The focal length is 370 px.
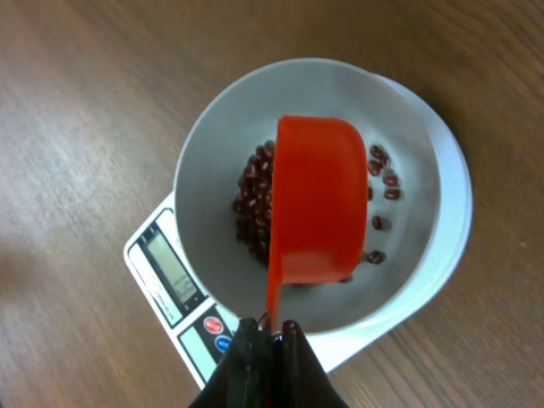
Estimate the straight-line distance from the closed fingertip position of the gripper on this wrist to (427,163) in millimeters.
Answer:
97

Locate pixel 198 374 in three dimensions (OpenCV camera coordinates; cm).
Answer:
(-4.9, 11.5, 24.8)

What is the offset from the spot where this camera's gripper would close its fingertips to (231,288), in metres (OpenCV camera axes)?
(-0.020, 0.006, 0.083)

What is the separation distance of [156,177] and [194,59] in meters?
0.097

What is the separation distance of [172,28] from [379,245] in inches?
9.37

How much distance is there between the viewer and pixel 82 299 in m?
0.309

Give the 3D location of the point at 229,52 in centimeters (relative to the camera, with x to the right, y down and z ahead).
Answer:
(-3.2, -11.4, 27.6)

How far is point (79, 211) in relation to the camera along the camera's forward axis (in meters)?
0.317

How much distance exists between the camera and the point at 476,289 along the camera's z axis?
20.7cm

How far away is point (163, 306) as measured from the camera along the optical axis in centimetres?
26.1

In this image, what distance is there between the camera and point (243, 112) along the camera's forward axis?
0.615 feet

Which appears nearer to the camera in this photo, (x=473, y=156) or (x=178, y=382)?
(x=473, y=156)

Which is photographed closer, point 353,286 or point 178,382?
point 353,286

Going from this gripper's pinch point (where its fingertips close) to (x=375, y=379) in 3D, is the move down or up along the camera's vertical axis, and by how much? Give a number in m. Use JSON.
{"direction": "down", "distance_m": 0.072}

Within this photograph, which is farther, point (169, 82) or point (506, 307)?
point (169, 82)

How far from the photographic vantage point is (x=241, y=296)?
0.580ft

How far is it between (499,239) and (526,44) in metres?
0.113

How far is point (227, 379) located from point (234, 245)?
0.446 feet

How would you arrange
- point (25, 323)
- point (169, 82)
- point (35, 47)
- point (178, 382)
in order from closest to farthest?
point (178, 382)
point (169, 82)
point (25, 323)
point (35, 47)

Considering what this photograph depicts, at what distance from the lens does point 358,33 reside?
243mm

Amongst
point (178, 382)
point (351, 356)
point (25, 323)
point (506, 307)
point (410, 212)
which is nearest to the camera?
point (410, 212)

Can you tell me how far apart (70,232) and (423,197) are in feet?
0.949

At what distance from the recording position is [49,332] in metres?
0.319

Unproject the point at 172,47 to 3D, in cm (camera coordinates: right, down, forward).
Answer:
(-8.0, -12.6, 29.5)

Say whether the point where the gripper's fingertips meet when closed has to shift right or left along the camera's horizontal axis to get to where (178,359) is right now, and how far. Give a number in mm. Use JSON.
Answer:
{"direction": "left", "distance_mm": 70}

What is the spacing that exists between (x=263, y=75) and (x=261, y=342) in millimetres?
127

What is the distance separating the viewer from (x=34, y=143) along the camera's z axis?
34.3 centimetres
